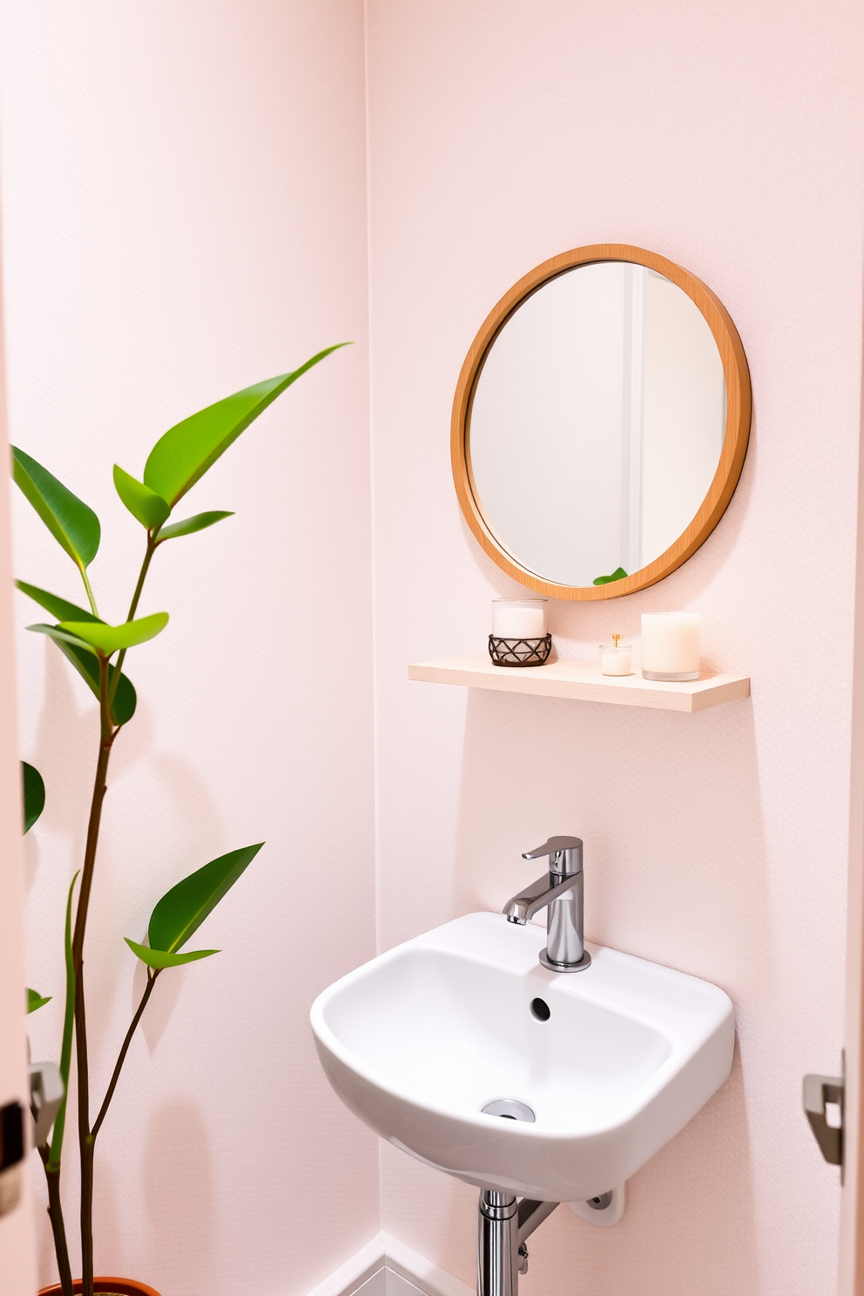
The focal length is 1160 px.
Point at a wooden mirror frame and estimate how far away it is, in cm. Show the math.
Pixel: (730, 438)
Opposite edges: (553, 597), (659, 257)
Span in the image = √((659 - 553)² + (597 - 257)²) = 356 px
True span ≈ 37.0 cm
Depth = focal length · true span / span in the image = 1160 · 37.0 / 356 = 120.6 cm
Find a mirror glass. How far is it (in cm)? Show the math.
Pixel: (596, 424)
Opposite edges: (560, 582), (632, 263)
Span in the image = √((632 - 560)² + (582 - 263)²) = 327 px
True span ≈ 35.7 cm
Depth = focal length · true span / span in the image = 1160 · 35.7 / 327 = 126.6 cm
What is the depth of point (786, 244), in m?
1.127
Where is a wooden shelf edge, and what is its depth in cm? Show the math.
Pixel: (582, 685)
Opposite edges: (408, 669), (747, 695)
Span in the image = √((747 - 408)² + (695 - 669)²) = 340 px
True span ≈ 34.6 cm
Depth = focal length · true span / span in the image = 1160 · 34.6 / 340 = 118.0 cm
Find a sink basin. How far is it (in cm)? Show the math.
Pixel: (521, 1057)
Opposite edges: (315, 1035), (723, 1077)
Span in the image = √((723 - 315)² + (1077 - 1035)²) = 410 px
True span ≈ 43.1 cm
Depth = focal length · true span / span in the image = 1160 · 43.1 / 410 = 121.9 cm
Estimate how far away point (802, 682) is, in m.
1.148
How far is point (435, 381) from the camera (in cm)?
142.6
